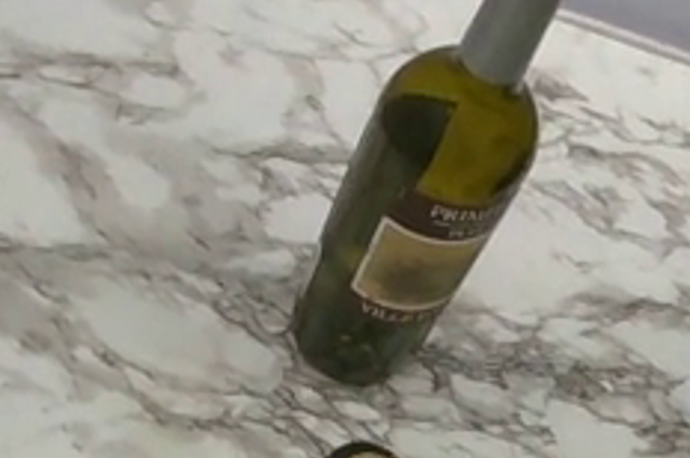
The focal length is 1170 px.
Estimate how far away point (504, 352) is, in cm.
69.0
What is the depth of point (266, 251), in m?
0.676
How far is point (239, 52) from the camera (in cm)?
74.9
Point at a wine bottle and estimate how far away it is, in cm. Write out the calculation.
Location: (447, 144)
Edges: (378, 107), (520, 175)
Apparent span = √((520 − 378)² + (175 − 107)²) = 157 px
True span ≈ 6.9 cm
Distance from the camera = focal length × true span ÷ apparent span = 1170 × 6.9 ÷ 157 = 51.4 cm
